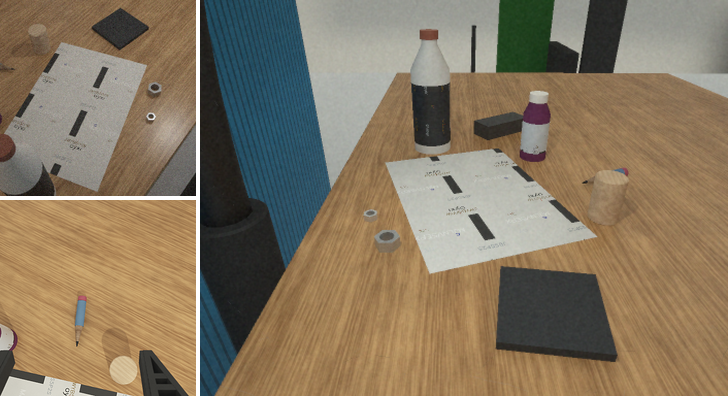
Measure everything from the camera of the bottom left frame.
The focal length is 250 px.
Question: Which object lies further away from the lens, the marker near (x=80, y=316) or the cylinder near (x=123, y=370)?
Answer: the marker

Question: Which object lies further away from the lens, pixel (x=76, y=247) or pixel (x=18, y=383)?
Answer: pixel (x=76, y=247)

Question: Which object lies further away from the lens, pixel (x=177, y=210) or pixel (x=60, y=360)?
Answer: pixel (x=177, y=210)

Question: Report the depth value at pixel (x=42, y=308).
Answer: 45.6 centimeters

